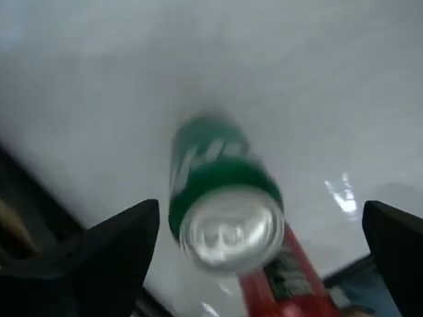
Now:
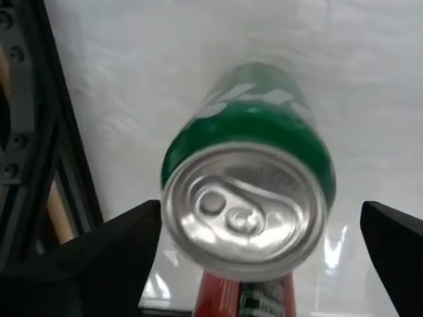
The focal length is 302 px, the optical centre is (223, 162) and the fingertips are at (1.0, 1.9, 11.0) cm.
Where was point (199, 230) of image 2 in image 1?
[213, 256]
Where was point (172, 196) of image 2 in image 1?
[187, 246]
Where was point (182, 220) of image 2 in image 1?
[200, 257]
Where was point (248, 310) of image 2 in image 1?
[279, 284]
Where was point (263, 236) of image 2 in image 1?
[249, 236]
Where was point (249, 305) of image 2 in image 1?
[277, 281]
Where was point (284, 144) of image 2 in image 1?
[233, 180]
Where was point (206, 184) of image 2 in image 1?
[201, 227]
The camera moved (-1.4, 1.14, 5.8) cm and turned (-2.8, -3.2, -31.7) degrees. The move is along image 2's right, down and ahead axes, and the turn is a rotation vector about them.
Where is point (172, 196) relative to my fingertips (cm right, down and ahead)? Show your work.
Match in image 1: (187, 246)
Lens distortion: small
Without the rotation = (187, 246) rotated by (2.8, 3.2, 31.7) degrees = (169, 204)
Disparity in y = 204 - 196 = 8 px, too small to triangulate
Depth by eye: about 10.0 cm
Right of the camera = (x - centre x) * depth / focal length = (172 - 223) * 10.0 / 302 = -1.7 cm
Down from the camera = (y - centre y) * depth / focal length = (196 - 162) * 10.0 / 302 = 1.1 cm
Offset = (right, down, depth) - fingertips = (-1.7, 1.1, 10.0) - (1.0, 1.9, 11.0) = (-2.7, -0.8, -1.0) cm
Between the fingers? maybe
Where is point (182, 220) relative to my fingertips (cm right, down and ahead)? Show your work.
Match in image 1: (200, 257)
Lens distortion: small
Without the rotation = (200, 257) rotated by (2.8, 3.2, 31.7) degrees = (175, 220)
Disparity in x = 175 - 182 = -7 px, too small to triangulate
Depth by eye: about 10.2 cm
Right of the camera = (x - centre x) * depth / focal length = (182 - 223) * 10.2 / 302 = -1.4 cm
Down from the camera = (y - centre y) * depth / focal length = (220 - 162) * 10.2 / 302 = 2.0 cm
Offset = (right, down, depth) - fingertips = (-1.4, 2.0, 10.2) - (1.0, 1.9, 11.0) = (-2.4, 0.1, -0.8) cm
Between the fingers? maybe
